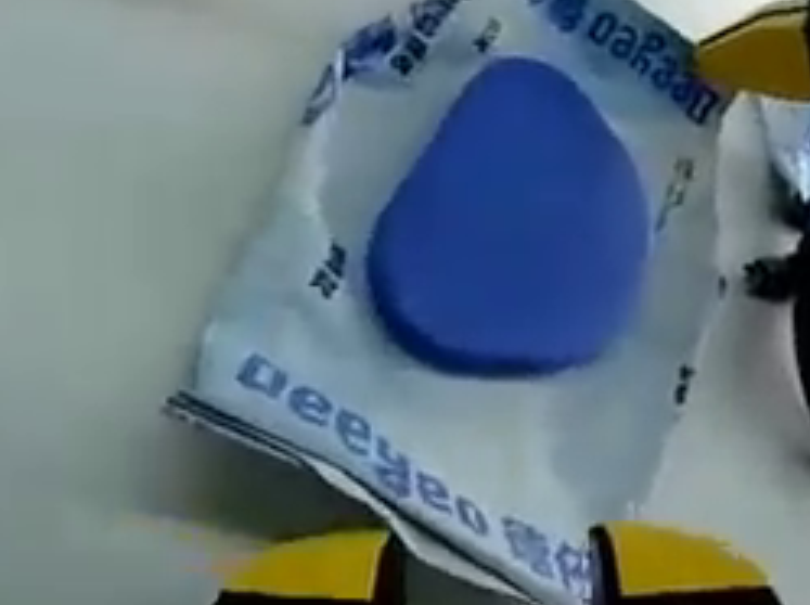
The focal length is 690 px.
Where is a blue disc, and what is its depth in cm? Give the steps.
Position in the image: (512, 242)
Endpoints: (415, 166), (633, 308)
Span in the image = sqrt((633 - 415)^2 + (308 - 166)^2) = 260 px
Real span: about 7.2 cm
Depth = focal length * real span / span in the image = 690 * 7.2 / 260 = 19.1 cm
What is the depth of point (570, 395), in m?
0.170
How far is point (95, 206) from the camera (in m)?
0.135
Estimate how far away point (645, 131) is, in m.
0.232
